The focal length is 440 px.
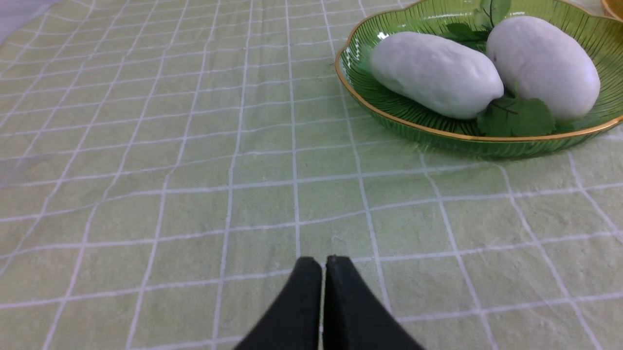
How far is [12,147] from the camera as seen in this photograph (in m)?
0.40

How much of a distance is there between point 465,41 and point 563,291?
0.27m

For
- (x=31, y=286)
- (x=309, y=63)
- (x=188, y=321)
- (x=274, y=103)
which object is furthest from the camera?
(x=309, y=63)

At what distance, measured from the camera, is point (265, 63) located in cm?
47.6

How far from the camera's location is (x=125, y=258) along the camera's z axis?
0.945ft

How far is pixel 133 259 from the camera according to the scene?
11.29 inches

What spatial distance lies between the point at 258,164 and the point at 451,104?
0.16 m

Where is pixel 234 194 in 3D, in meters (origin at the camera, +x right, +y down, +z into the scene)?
(-0.058, 0.010, 0.321)

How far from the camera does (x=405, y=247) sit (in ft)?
0.89

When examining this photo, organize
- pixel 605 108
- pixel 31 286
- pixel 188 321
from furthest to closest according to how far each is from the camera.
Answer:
1. pixel 605 108
2. pixel 31 286
3. pixel 188 321

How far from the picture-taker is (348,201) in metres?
0.30

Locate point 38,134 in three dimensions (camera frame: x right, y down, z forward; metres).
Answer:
(-0.258, -0.043, 0.415)

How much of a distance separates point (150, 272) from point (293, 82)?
0.784ft

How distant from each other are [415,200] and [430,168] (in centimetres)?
3.5

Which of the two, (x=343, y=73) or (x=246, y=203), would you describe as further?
(x=343, y=73)

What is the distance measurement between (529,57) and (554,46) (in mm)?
18

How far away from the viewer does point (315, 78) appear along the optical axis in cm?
44.1

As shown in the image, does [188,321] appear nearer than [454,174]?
Yes

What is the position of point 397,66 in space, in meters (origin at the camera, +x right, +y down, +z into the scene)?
(0.070, -0.095, 0.364)

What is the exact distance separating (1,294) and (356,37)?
0.35 meters

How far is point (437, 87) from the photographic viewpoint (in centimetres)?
33.8

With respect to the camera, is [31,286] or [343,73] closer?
[31,286]

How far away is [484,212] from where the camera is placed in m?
0.28
